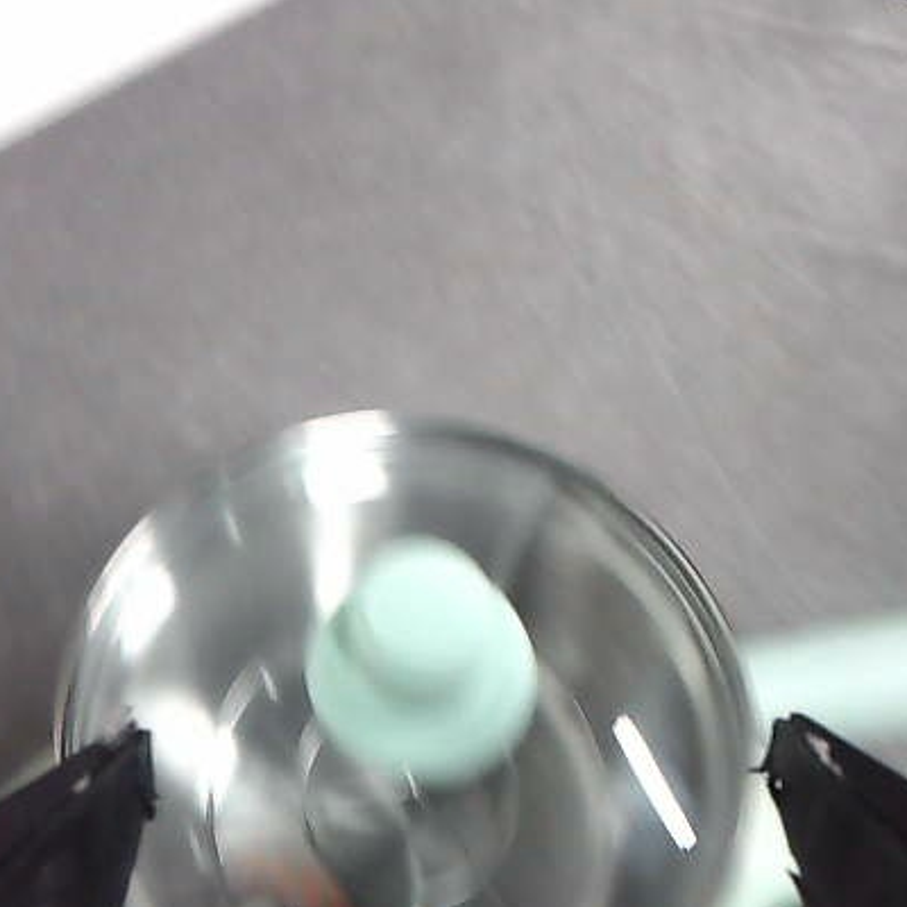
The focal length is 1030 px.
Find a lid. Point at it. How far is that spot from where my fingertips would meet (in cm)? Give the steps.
Where the fingertips would meet: at (471, 751), depth ≈ 12.3 cm
Lid: at (429, 679), depth ≈ 20.4 cm
Forward = object depth - fingertip depth = 20.4 - 12.3 = 8.1 cm
Right of the fingertips ≈ -0.8 cm
Down from the fingertips ≈ 0.5 cm
Total distance = sqrt(forward^2 + right^2 + down^2) = sqrt(8.1^2 + (-0.8)^2 + 0.5^2) = 8.2 cm
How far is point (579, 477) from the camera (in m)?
0.28
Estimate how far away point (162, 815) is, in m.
0.23
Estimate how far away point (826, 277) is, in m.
0.55
